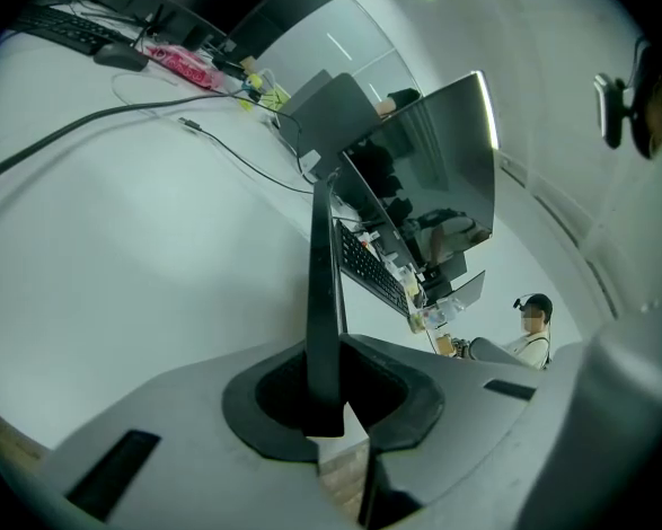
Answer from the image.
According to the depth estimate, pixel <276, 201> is 24cm from the camera.
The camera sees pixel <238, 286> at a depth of 13cm.
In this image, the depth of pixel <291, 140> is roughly 38cm.
